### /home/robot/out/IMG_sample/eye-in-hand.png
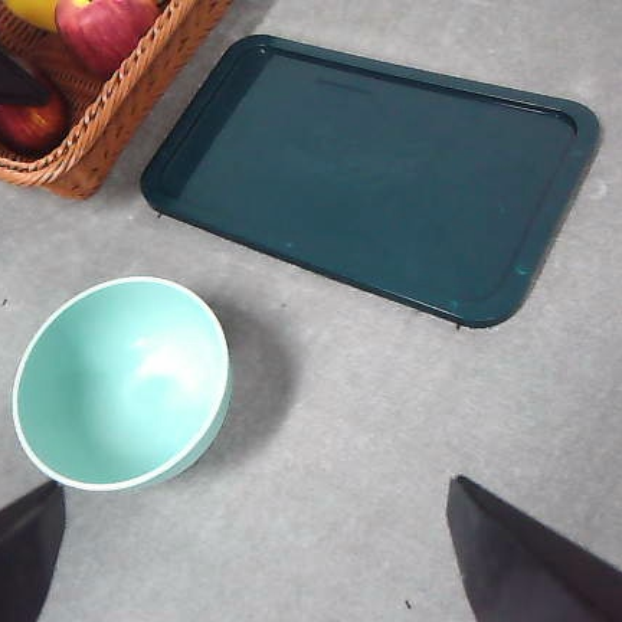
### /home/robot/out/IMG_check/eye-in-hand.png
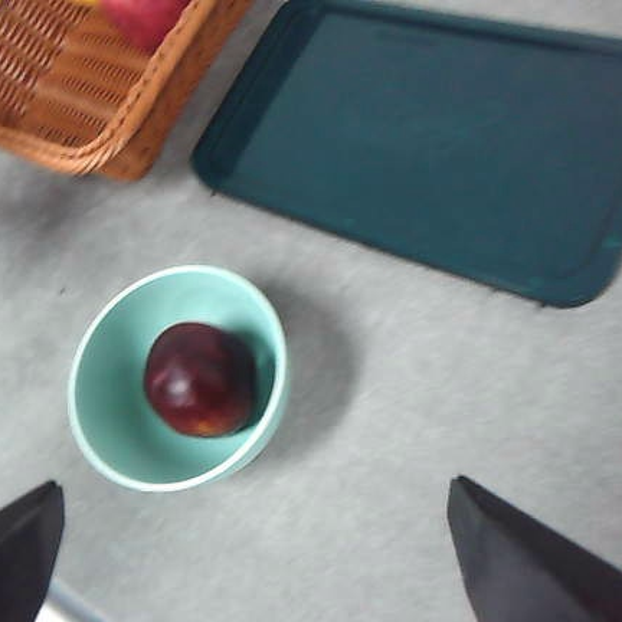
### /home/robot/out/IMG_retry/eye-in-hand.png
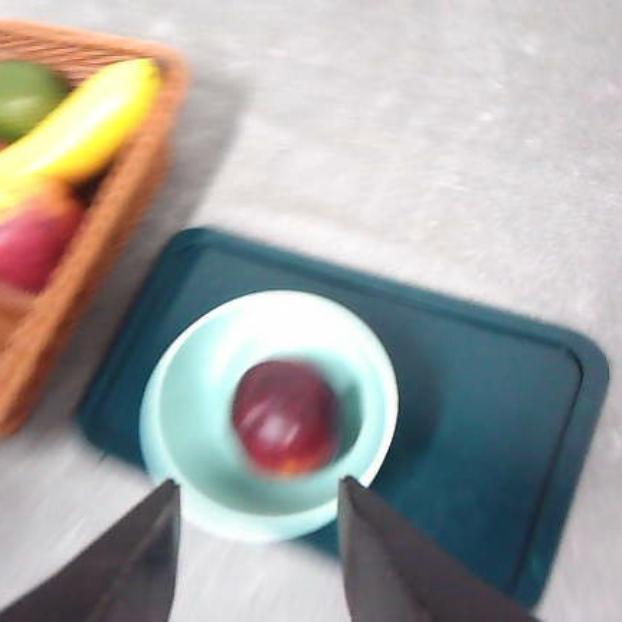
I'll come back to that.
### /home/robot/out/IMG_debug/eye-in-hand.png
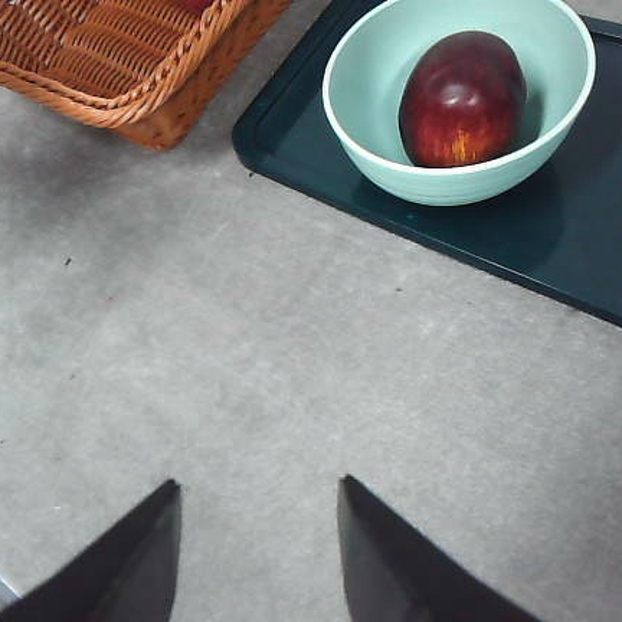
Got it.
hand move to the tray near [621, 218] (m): right: 0.172; up: 0.016; forward: 0.204
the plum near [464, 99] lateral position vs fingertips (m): right: 0.093
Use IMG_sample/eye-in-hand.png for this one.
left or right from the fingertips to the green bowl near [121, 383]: left
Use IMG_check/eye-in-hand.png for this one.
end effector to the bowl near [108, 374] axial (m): 0.234
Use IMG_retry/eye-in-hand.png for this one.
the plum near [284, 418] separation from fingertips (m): 0.182
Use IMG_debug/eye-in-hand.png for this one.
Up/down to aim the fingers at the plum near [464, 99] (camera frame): up
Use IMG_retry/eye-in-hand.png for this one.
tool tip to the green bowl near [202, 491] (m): 0.196
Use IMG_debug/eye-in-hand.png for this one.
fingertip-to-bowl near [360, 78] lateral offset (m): right: 0.054
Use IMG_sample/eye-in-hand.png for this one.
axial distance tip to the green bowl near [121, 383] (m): 0.259
